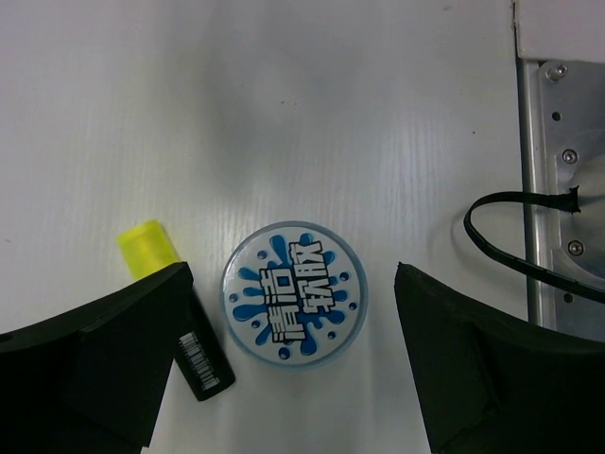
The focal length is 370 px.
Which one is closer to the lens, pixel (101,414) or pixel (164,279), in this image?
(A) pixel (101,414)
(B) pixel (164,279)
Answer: (A)
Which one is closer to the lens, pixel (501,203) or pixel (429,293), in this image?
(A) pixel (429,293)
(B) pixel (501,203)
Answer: (A)
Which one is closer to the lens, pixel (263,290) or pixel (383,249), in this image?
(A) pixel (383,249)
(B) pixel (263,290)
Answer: (B)
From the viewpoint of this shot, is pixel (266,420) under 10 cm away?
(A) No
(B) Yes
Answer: (A)
